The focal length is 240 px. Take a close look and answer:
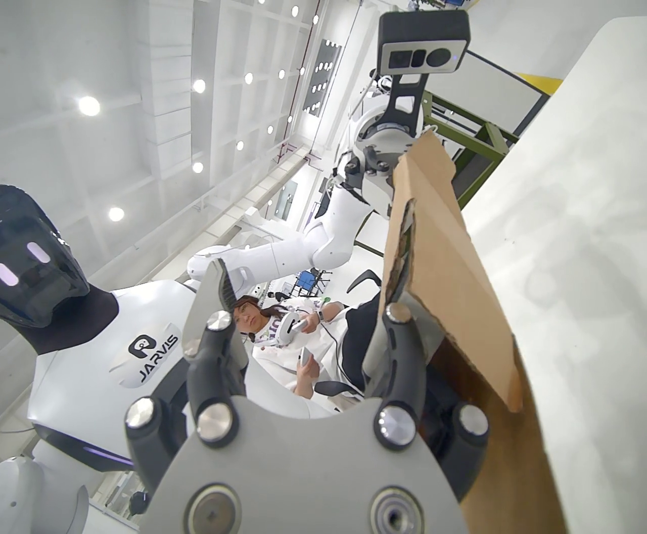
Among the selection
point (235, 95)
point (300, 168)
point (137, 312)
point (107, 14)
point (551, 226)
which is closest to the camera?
point (551, 226)

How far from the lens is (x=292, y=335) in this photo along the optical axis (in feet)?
3.462

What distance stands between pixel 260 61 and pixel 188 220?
3812 millimetres

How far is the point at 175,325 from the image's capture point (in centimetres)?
36.7

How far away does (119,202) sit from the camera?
3.989 m

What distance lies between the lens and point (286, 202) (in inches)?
265.45

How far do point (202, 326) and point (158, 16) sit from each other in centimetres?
529.2

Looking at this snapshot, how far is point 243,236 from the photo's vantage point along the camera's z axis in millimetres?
6116

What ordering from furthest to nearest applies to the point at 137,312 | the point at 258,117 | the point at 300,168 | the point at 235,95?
1. the point at 300,168
2. the point at 258,117
3. the point at 235,95
4. the point at 137,312

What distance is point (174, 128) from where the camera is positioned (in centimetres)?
433.2

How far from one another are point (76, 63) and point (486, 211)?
4799mm

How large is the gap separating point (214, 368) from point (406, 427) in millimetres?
55

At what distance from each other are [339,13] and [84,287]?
24.552ft

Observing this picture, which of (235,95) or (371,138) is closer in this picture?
(371,138)

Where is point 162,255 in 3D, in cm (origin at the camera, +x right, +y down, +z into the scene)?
(-334.4, 5.2, 497.5)

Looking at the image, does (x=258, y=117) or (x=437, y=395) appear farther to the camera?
(x=258, y=117)

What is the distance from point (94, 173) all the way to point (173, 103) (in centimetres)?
179.1

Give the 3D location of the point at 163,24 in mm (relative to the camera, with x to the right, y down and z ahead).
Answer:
(-2405, -3478, 3341)

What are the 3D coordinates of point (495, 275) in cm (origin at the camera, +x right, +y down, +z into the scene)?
(28.8, 3.8, 38.3)

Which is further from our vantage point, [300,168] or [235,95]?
[300,168]

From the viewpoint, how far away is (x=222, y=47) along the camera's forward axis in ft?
13.799

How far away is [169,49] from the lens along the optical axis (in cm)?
362.4

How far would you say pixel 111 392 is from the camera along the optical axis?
0.288 m
